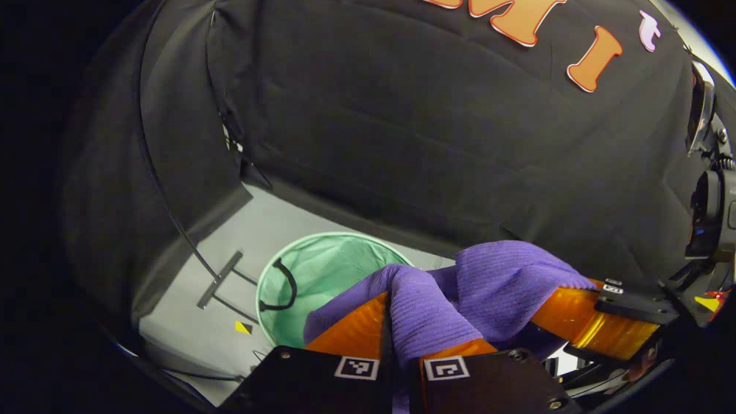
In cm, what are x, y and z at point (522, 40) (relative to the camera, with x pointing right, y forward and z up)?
(36.2, 34.0, 46.4)

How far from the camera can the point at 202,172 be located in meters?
0.731

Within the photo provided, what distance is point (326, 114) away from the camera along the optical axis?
66.7 centimetres

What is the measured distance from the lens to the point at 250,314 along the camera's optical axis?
0.674 m

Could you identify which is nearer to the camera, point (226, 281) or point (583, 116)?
point (583, 116)

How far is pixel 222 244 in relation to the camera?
2.632ft

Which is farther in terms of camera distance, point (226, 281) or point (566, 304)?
point (226, 281)

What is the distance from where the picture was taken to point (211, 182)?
0.789 metres

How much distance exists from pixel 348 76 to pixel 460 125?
1.169 ft

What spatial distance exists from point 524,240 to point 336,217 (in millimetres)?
811

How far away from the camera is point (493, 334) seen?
4.54 inches

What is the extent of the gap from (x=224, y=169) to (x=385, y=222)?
73.5 cm

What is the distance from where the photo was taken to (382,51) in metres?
0.477

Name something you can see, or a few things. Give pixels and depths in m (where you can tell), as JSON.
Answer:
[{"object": "laundry hamper", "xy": [346, 249]}, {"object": "purple garment", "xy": [477, 289], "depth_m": 0.131}]

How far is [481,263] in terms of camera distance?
13.8 centimetres

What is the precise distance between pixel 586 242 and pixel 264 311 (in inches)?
43.06

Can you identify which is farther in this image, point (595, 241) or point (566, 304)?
point (595, 241)

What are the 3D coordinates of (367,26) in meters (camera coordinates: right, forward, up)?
(-0.026, 0.427, 0.512)
